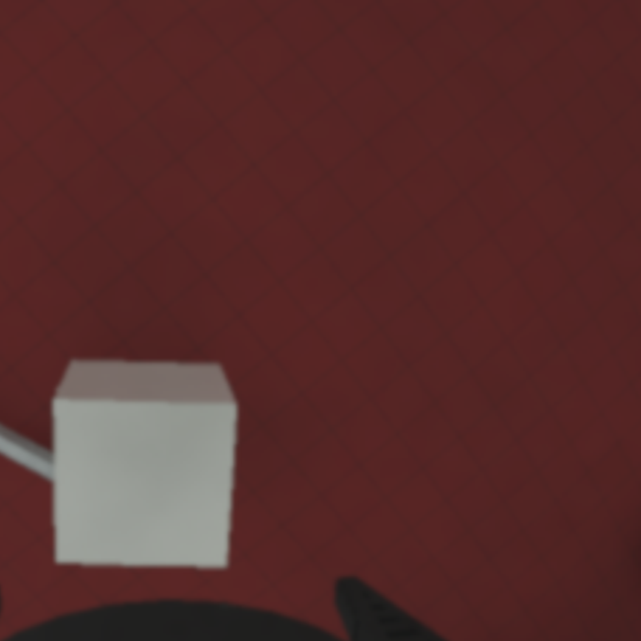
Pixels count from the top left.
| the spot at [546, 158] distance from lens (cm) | 24 |
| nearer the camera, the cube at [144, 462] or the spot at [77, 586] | cube at [144, 462] |
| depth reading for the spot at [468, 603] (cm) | 27 |
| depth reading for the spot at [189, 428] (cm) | 18 |
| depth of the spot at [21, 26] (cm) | 20 |
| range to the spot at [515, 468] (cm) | 26 |
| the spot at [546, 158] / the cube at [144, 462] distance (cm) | 16 |
